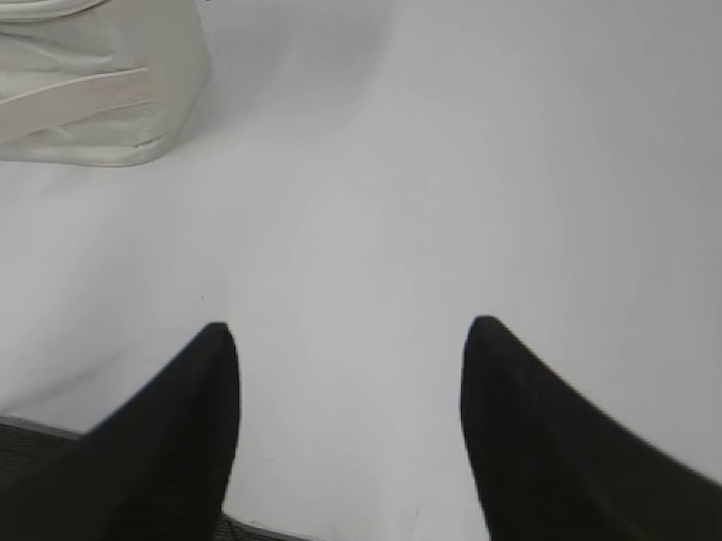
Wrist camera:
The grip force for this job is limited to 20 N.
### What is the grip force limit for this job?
20 N

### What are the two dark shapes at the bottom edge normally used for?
They look like gripper fingers, which are used to grasp and hold objects.

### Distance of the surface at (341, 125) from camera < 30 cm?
no

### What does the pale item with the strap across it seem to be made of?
Fabric or soft leather-like material

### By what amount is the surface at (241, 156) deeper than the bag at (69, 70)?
7.2 cm

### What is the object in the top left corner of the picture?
A cream-coloured bag or pouch

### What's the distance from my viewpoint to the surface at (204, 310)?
36.7 cm

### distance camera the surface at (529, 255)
38.2 cm

